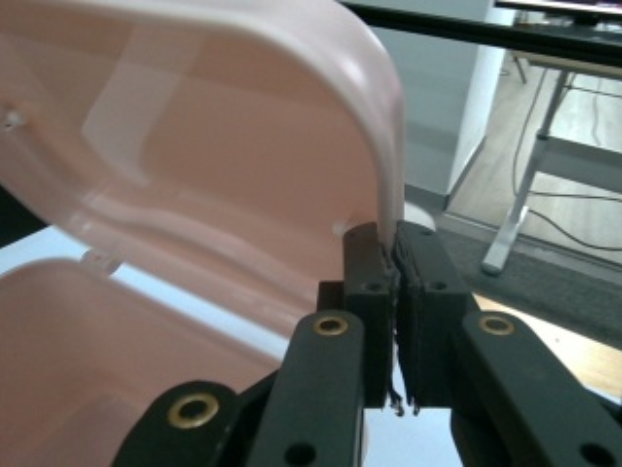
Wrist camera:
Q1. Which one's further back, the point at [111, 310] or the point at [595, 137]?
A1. The point at [595, 137].

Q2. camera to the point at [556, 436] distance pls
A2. 0.05 metres.

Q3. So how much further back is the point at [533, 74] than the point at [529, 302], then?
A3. 2.24 metres.

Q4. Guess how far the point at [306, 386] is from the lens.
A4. 0.06 metres.

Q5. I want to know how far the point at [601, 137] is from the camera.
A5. 2.22 metres.

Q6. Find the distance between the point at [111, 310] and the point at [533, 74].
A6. 4.18 metres.

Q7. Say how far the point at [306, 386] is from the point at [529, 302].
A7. 1.48 metres.

